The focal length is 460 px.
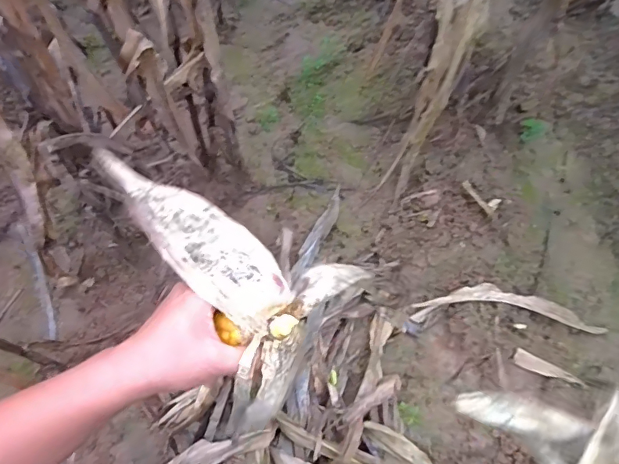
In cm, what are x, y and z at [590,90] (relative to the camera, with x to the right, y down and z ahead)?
(131.3, -66.3, 235.5)

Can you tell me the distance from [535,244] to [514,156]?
453 millimetres

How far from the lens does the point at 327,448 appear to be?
1273 mm

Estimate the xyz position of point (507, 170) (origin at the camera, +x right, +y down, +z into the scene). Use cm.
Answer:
(85.0, -26.6, 212.5)

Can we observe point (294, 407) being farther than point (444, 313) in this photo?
No

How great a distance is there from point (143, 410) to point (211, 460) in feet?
0.893

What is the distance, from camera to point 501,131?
217.0 centimetres

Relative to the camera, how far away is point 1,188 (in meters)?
1.699

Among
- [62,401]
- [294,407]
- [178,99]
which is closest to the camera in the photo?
[62,401]

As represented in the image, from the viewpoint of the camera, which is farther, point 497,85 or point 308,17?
point 308,17

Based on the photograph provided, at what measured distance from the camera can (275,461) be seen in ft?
4.190

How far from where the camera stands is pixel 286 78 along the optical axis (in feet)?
7.148

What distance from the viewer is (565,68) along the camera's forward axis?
242.6cm

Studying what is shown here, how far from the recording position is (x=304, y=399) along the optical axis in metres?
1.369

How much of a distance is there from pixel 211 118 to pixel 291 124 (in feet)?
1.852

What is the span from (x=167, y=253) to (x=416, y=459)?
1.221 metres

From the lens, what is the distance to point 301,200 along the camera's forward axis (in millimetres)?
1835

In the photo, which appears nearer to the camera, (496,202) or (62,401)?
(62,401)

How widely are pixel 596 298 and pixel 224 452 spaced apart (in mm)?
1588

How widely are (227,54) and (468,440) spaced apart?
1.905 metres

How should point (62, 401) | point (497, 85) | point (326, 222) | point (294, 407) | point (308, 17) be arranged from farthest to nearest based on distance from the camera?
point (308, 17)
point (497, 85)
point (326, 222)
point (294, 407)
point (62, 401)

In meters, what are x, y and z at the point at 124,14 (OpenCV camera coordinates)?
(-0.393, -0.460, 0.954)

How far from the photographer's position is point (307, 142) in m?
1.937
